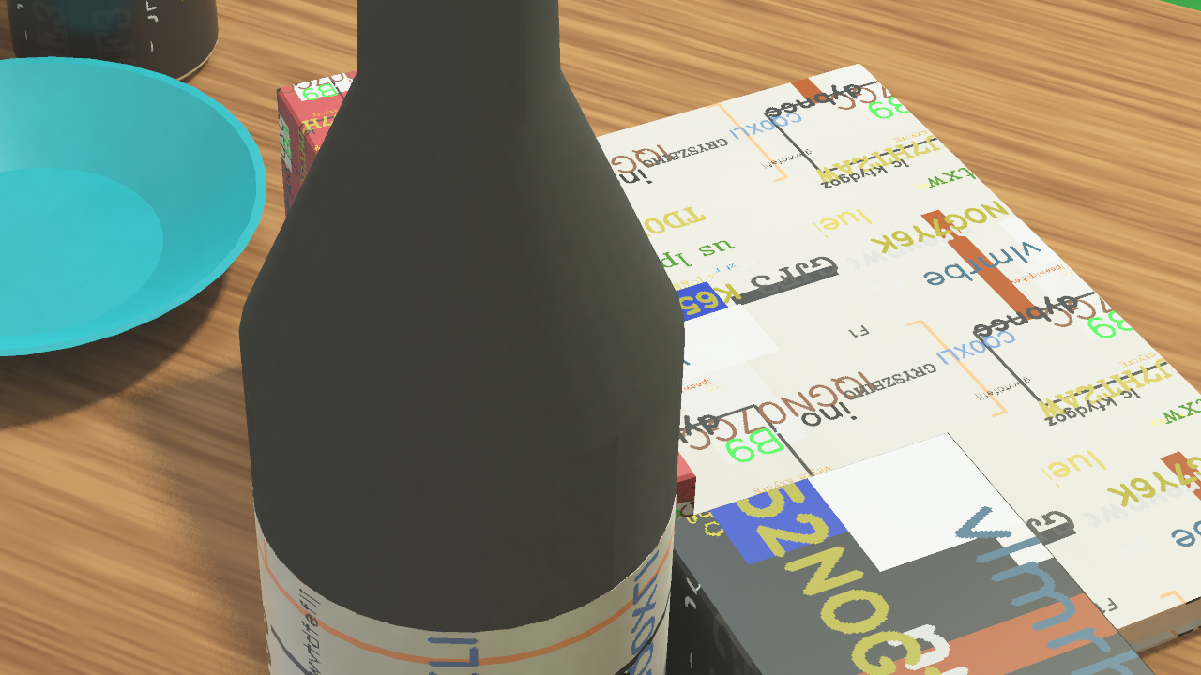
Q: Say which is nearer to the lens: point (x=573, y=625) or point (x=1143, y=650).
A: point (x=573, y=625)
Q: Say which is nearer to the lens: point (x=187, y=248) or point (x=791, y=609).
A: point (x=791, y=609)
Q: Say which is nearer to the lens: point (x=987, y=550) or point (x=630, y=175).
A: point (x=987, y=550)
